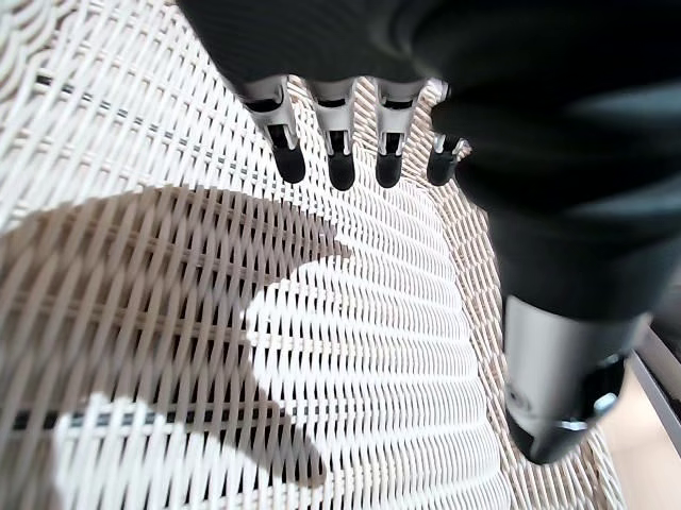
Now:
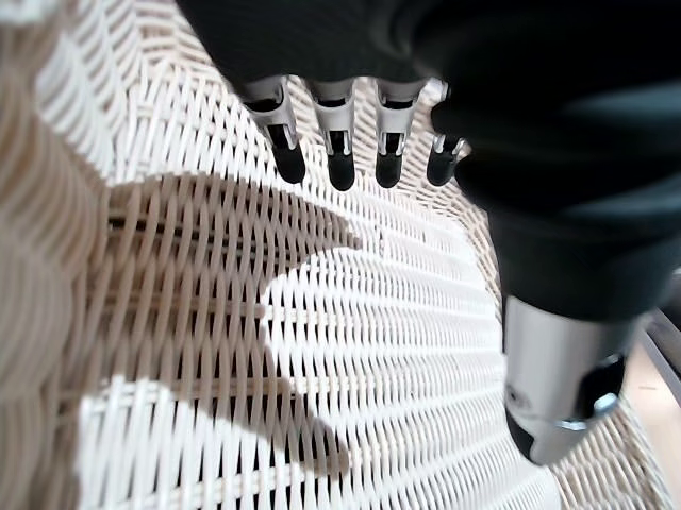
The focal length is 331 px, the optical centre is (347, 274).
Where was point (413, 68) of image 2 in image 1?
on the gripper
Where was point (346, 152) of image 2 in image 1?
on the gripper
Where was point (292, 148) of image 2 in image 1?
on the gripper
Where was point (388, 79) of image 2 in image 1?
on the gripper
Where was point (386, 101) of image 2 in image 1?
on the gripper
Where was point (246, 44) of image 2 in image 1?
on the gripper
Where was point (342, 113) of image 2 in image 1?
on the gripper
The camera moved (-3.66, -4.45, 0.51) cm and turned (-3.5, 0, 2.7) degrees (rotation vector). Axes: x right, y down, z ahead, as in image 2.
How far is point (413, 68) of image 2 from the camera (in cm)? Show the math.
Match in image 1: it moves with the camera, so can't triangulate
Estimated depth ≈ 6.8 cm
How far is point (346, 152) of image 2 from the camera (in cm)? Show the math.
Match in image 1: it moves with the camera, so can't triangulate
Estimated depth ≈ 14.3 cm
